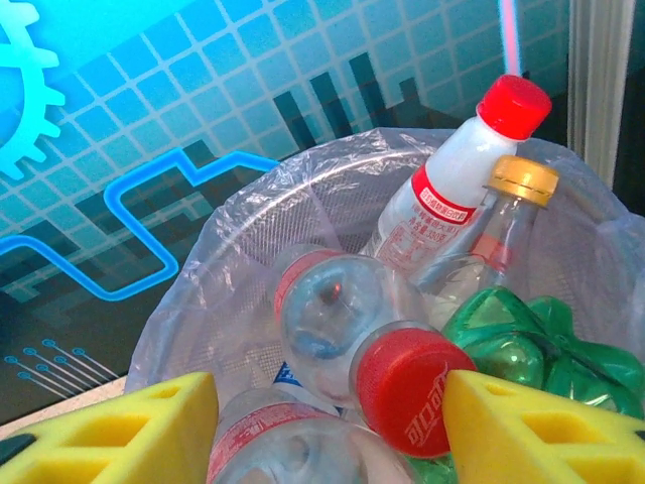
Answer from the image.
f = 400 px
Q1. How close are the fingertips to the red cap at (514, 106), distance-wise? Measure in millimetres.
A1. 171 millimetres.

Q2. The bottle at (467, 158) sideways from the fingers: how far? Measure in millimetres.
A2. 76 millimetres to the right.

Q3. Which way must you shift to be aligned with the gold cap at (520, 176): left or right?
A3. Right.

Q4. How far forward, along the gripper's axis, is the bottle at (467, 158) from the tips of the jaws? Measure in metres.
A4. 0.145 metres.

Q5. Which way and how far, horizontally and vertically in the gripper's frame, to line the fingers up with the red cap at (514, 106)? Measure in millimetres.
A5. 92 millimetres to the right and 49 millimetres up.

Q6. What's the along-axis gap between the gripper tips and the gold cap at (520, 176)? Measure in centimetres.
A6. 11.4 centimetres.

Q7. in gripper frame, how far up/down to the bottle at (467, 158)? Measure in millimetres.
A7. 20 millimetres up.

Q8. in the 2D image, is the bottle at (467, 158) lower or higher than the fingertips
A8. Higher.

